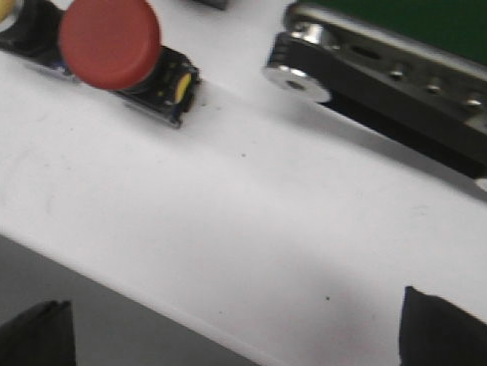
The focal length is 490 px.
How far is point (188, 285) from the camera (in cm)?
24.4
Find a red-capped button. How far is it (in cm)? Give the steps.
Position in the image: (110, 37)
Endpoints: (59, 44), (159, 44)
Apparent size = 159 - 59 = 100 px
Real size ≈ 3.7 cm
Distance from the camera = focal length × real size / apparent size = 490 × 3.7 / 100 = 18.1 cm
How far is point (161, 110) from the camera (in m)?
0.220
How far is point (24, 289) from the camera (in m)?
1.063
